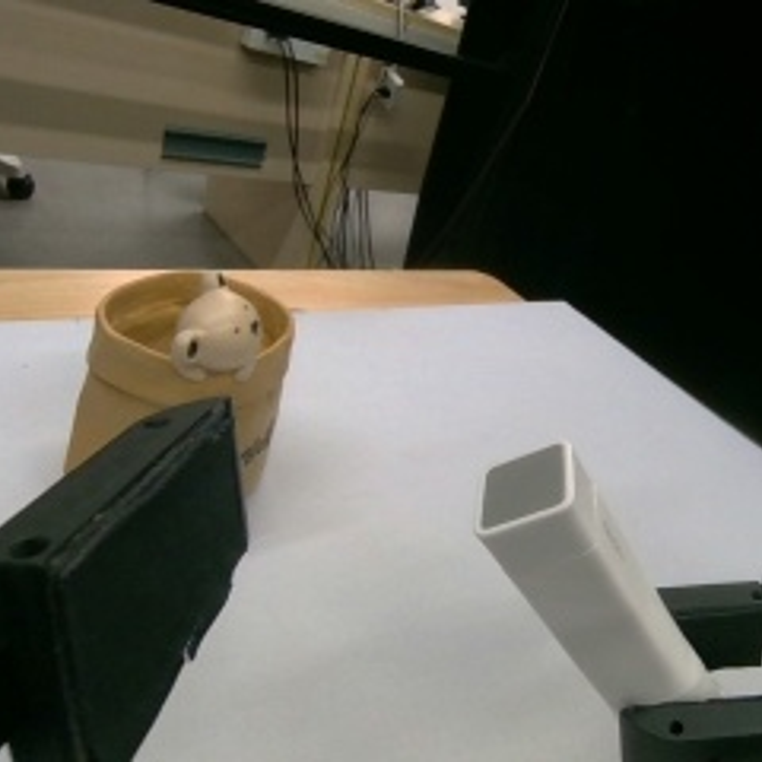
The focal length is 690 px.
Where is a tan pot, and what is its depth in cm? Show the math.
Position in the image: (134, 388)
Edge pixels: (85, 361), (278, 399)
Size in pixels = sqrt((278 - 85)^2 + (399 - 361)^2) = 197 px
Real size: about 6.7 cm
Depth = focal length * real size / size in pixels = 690 * 6.7 / 197 = 23.5 cm
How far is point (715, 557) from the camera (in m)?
0.38
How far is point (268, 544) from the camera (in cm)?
27.8
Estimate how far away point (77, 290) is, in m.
0.42
